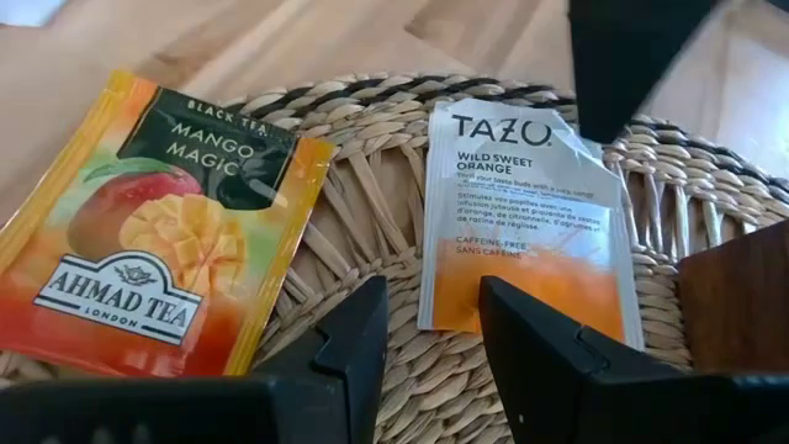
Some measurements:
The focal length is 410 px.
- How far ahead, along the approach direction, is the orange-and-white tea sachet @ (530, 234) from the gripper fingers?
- 0.012 meters.
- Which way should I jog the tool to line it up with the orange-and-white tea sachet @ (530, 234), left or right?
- Right.
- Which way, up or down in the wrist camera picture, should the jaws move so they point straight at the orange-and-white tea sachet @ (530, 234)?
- Up.
